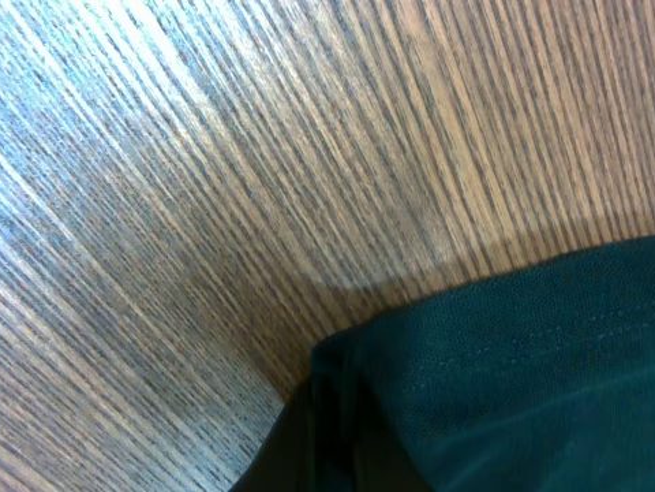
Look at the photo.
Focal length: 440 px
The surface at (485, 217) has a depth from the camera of 3.8 in.
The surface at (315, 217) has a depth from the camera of 3.5 in.
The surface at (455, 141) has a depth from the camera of 3.6 in.
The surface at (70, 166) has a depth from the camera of 3.0 in.
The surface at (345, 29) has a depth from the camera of 3.2 in.
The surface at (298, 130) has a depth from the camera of 3.3 in.
